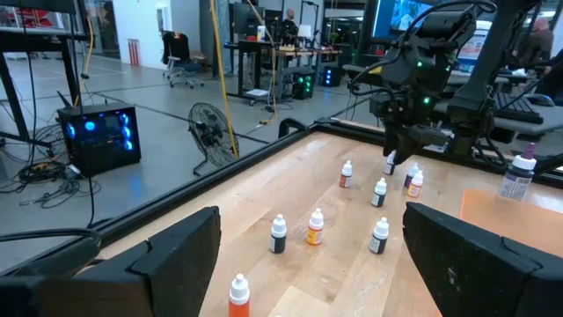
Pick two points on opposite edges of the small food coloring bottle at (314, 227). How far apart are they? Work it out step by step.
Real size: about 4.8 cm
Edge pixels: (313, 244), (317, 207)
Size in the image = sqrt((317 - 313)^2 + (244 - 207)^2) = 37 px
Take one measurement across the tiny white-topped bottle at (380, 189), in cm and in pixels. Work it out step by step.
Real size: about 4.8 cm
Edge pixels: (376, 206), (383, 178)
Size in the image = sqrt((383 - 376)^2 + (206 - 178)^2) = 29 px
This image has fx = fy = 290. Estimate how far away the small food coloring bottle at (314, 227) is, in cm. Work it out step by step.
Distance from the camera = focal length * real size / size in the image = 290 * 4.8 / 37 = 37.6 cm
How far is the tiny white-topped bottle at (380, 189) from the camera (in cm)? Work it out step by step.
Distance from the camera = focal length * real size / size in the image = 290 * 4.8 / 29 = 48.0 cm
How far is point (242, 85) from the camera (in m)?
3.626
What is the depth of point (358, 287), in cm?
31.5
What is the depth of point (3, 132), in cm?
224.1
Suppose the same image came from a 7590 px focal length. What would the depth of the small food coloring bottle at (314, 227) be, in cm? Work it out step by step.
Distance from the camera = focal length * real size / size in the image = 7590 * 4.8 / 37 = 984.6 cm
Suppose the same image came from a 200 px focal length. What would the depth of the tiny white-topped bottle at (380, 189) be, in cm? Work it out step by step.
Distance from the camera = focal length * real size / size in the image = 200 * 4.8 / 29 = 33.1 cm
